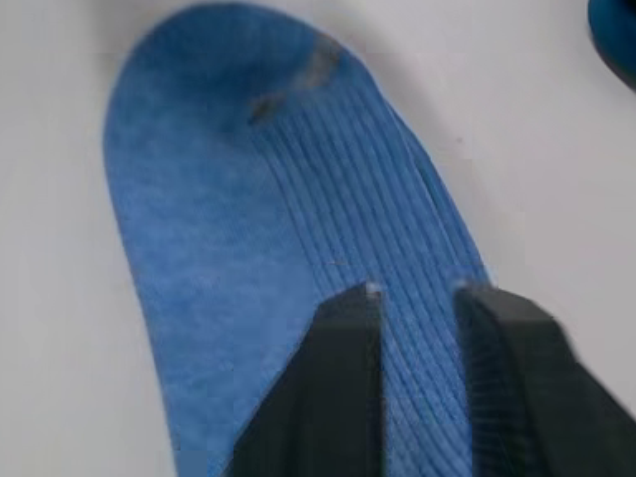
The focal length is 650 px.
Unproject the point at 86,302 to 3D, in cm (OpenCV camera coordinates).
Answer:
(-5.9, 1.6, 17.0)

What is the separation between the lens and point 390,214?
0.17 metres

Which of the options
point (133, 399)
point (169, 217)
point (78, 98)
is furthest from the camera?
point (78, 98)

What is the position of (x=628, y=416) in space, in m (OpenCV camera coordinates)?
(0.032, 0.018, 0.064)

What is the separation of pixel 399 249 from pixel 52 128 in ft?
0.39

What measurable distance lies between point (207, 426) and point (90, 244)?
0.215 feet

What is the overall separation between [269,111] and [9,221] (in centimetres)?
8.1

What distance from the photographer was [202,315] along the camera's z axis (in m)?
0.16

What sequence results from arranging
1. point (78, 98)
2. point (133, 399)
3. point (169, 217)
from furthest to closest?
point (78, 98) → point (169, 217) → point (133, 399)

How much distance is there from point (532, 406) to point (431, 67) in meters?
0.17

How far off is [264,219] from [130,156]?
50 mm

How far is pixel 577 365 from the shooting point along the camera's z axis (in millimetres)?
70

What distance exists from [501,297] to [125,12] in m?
0.21

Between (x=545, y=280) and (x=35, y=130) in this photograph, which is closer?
(x=545, y=280)

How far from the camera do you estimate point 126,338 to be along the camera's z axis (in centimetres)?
16.2

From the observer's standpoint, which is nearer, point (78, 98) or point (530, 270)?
point (530, 270)

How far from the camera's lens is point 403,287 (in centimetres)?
15.9

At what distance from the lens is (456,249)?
16.3cm

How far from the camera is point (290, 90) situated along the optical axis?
0.20 metres

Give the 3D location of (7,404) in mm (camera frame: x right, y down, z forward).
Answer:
(-72, 39, 156)

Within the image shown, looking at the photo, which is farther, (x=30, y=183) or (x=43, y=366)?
(x=30, y=183)

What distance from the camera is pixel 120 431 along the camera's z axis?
0.485 feet

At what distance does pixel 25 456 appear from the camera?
0.15 meters
